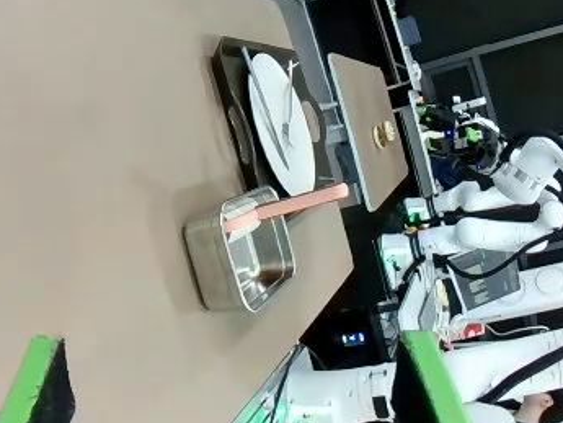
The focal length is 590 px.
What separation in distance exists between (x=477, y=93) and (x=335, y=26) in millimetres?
1303

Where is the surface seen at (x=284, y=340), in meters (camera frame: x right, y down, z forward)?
(0.006, 0.186, 0.845)

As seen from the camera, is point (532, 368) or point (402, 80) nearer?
point (532, 368)

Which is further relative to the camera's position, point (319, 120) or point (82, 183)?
point (319, 120)

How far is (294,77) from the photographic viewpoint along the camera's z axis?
112.9 centimetres

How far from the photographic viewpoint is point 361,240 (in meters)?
2.111

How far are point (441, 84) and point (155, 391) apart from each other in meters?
4.616

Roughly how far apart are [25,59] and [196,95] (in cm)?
31.2

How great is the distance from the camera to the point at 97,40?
0.569 metres

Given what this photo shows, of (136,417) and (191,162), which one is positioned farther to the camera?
(191,162)

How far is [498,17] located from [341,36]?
1.323 metres

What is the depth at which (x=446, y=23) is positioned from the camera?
181.05 inches

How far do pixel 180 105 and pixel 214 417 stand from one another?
0.370m

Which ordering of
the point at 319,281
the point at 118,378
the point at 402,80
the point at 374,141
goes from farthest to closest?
the point at 402,80, the point at 374,141, the point at 319,281, the point at 118,378

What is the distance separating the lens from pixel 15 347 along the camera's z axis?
39.1 centimetres

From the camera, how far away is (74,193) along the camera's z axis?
490 mm

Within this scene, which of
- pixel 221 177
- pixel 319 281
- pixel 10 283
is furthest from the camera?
pixel 319 281

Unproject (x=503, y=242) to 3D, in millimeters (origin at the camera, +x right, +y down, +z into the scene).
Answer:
(817, 118, 2080)

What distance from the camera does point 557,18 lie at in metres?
4.286

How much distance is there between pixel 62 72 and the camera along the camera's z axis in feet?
1.664

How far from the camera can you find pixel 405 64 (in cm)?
439.8

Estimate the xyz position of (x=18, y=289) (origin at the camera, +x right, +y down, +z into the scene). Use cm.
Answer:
(-19.3, 6.0, 40.6)

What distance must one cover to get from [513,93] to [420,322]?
9.382 ft
